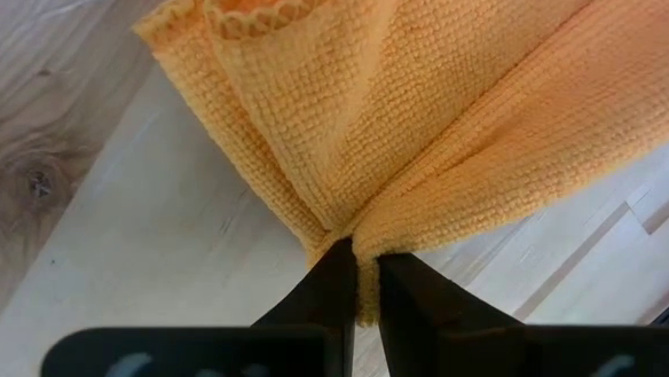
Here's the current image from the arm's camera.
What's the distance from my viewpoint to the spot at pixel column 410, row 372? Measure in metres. 0.070 metres
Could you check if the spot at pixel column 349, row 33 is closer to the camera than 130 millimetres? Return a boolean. true
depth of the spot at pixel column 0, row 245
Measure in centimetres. 7.8 centimetres
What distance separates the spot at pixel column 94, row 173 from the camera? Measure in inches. 3.0 inches
